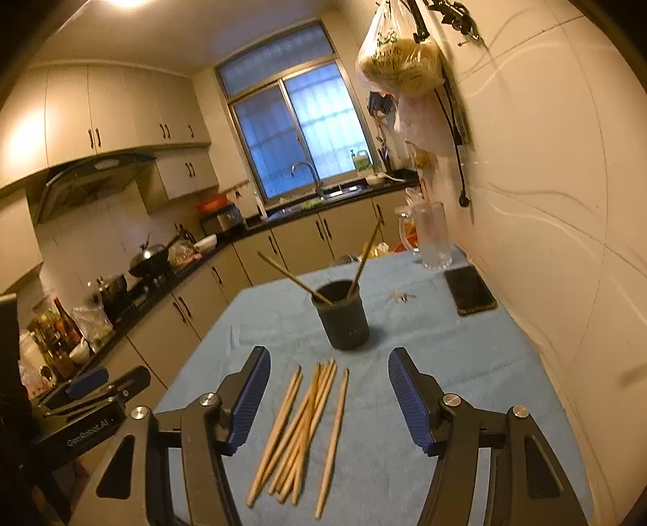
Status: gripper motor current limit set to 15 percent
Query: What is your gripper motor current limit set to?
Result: 15 percent
Query: Looking at this photo, what's the depth of the spot at (410, 348)?
Result: 0.372 m
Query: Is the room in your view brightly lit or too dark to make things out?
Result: Lit well enough to see clearly
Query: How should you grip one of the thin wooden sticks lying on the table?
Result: Gently, around its middle
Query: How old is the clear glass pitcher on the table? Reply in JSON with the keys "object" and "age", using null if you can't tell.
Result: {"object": "clear glass pitcher", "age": null}
